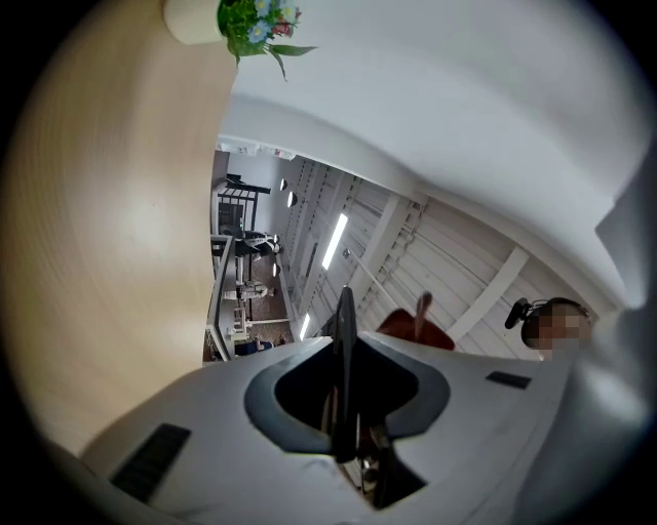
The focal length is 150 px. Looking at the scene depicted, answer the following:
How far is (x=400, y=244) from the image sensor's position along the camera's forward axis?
2.303 meters

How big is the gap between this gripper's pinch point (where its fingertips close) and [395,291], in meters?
2.460

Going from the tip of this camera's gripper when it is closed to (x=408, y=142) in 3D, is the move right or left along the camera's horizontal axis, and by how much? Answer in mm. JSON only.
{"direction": "right", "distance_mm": 383}

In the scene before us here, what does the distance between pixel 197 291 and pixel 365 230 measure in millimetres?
2794

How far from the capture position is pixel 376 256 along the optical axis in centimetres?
244.7

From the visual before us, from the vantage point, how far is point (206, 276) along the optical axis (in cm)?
59.7

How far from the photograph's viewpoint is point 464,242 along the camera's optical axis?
1506mm

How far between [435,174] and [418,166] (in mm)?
165

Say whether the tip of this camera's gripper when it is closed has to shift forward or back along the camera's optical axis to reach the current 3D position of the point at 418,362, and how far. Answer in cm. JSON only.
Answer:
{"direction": "back", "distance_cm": 5.1}

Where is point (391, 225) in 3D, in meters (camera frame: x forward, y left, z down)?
(2.155, -0.752, -0.481)

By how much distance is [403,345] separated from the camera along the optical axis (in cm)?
7.6

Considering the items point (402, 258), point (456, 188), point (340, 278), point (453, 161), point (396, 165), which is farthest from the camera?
point (340, 278)

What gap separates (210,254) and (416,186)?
79.29 inches

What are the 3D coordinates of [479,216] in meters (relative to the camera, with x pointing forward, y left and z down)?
(1.078, -1.260, -0.371)

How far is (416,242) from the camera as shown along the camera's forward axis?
207.8cm

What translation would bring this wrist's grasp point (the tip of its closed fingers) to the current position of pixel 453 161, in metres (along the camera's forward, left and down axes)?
(0.548, -0.623, -0.594)

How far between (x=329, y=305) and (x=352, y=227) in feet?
6.986

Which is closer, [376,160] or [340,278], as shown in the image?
[376,160]

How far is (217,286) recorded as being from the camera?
93.2cm

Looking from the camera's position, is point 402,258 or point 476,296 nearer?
point 476,296

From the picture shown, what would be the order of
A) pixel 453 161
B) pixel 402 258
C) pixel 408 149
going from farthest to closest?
pixel 402 258 → pixel 408 149 → pixel 453 161

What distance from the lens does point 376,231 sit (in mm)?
2310

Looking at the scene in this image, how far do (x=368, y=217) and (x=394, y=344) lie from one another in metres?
3.022

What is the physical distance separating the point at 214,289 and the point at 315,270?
11.351 ft

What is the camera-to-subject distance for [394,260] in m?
2.396

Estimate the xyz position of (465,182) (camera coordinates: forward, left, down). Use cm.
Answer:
(83.7, -88.2, -53.6)
